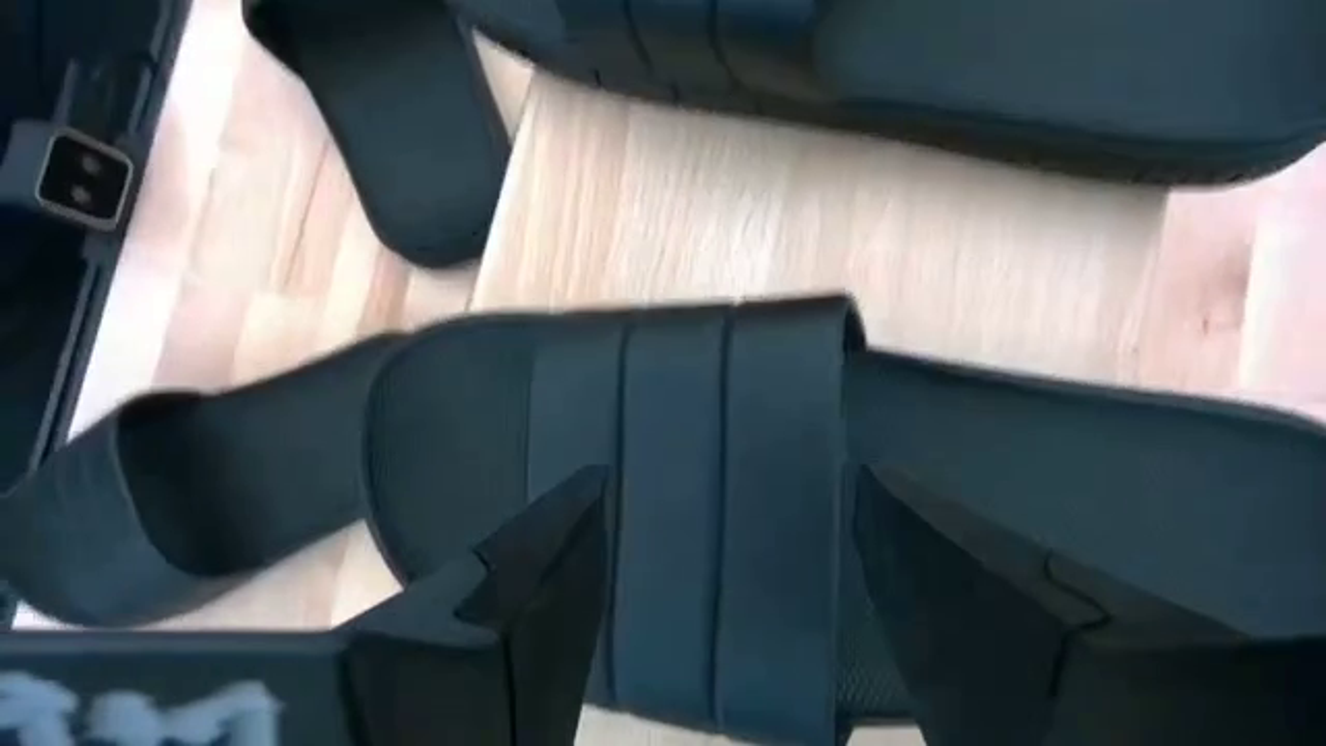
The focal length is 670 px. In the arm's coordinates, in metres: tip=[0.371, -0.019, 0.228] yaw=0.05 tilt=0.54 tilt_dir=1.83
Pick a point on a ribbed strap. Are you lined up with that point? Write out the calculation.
Ribbed strap: pixel (705, 477)
Where the gripper would land: (735, 486)
Error right in the picture ~ -0.006 m
Error up in the picture ~ 0.001 m
Picture right, in the arm's axes = (cos(yaw), sin(yaw)) = (cos(0.05), sin(0.05)) = (0.999, 0.050)
Picture up, in the arm's axes = (-sin(yaw), cos(yaw)) = (-0.050, 0.999)
Move = error right * picture right + error up * picture up = -0.006 * (0.999, 0.050) + 0.001 * (-0.050, 0.999) = (-0.006, 0.001) m
Target = tip + move = (0.371, -0.019) + (-0.006, 0.001) = (0.365, -0.018) m
Distance to move = sqrt((-0.006)**2 + 0.001**2) = 0.006 m
Lined up (within 0.02 m)? 0.006 < 0.02, so yes
